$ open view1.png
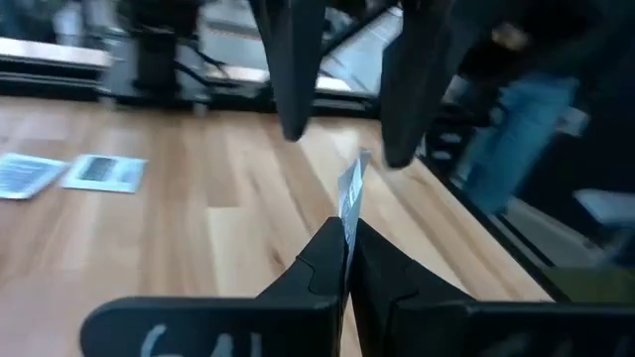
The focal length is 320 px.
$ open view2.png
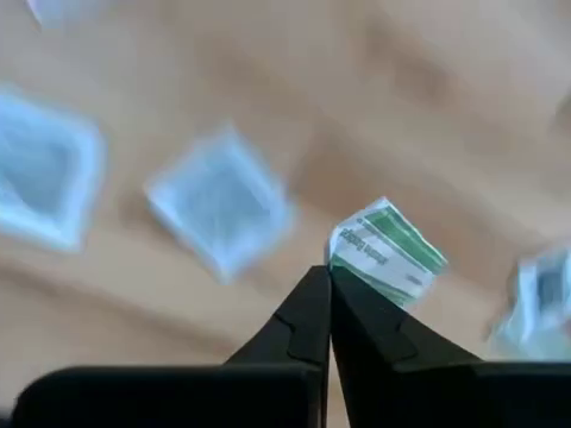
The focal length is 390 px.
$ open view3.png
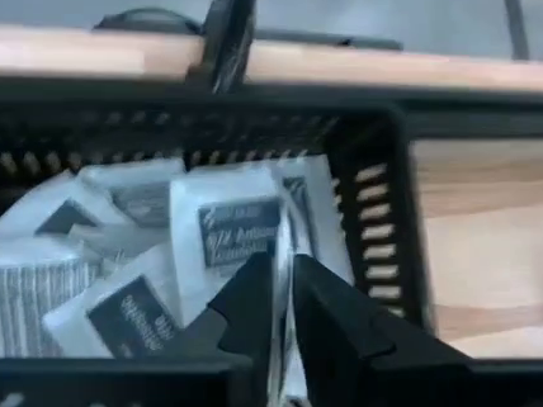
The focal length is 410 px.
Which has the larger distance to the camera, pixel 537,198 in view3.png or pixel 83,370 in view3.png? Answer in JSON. {"result": "pixel 537,198 in view3.png"}
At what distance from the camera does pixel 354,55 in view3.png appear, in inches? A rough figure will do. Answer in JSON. {"result_in": 7}
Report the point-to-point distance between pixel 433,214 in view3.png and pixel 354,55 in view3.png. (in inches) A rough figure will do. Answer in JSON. {"result_in": 3}
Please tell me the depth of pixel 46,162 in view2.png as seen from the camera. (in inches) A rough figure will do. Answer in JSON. {"result_in": 7}
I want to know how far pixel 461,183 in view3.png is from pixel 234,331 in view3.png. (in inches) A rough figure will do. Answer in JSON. {"result_in": 7}
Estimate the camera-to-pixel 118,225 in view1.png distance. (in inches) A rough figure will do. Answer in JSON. {"result_in": 10}
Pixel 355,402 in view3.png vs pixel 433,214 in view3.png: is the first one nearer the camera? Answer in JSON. {"result": true}
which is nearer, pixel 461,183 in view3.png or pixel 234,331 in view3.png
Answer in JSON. {"result": "pixel 234,331 in view3.png"}
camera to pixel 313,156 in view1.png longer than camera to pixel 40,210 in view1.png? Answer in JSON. {"result": true}
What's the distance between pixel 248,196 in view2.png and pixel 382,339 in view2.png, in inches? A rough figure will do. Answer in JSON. {"result_in": 5}
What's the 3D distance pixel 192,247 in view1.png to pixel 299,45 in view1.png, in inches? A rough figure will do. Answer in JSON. {"result_in": 9}
